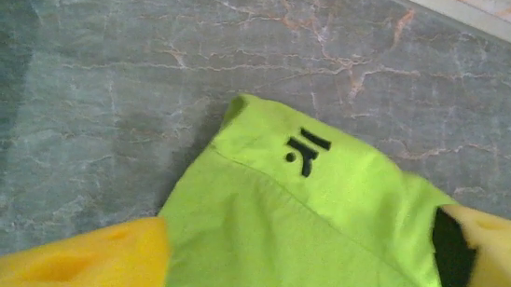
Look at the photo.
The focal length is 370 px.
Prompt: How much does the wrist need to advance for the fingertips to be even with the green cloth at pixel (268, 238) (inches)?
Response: Close to 3.9 in.

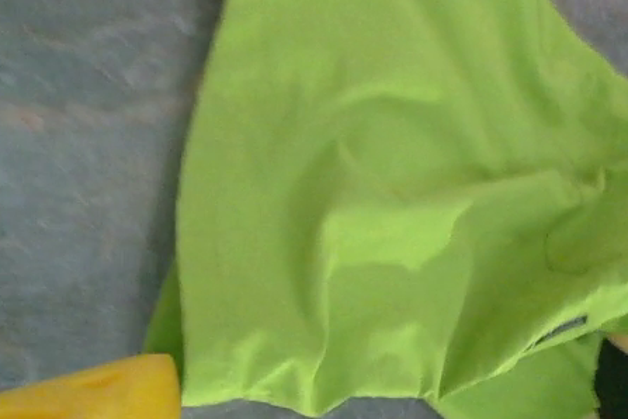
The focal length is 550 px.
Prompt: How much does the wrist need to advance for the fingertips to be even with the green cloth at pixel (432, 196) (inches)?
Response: Close to 7.5 in.

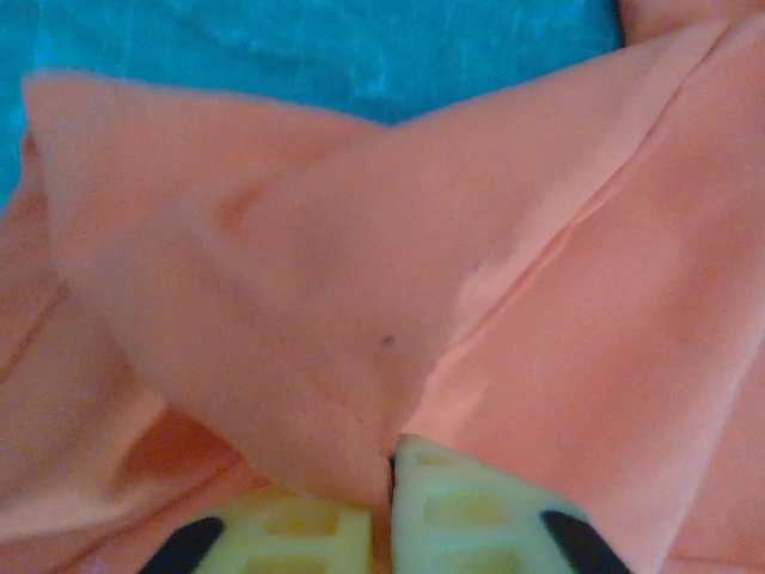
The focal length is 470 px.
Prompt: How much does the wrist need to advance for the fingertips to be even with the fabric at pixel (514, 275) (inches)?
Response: Close to 2.0 in.

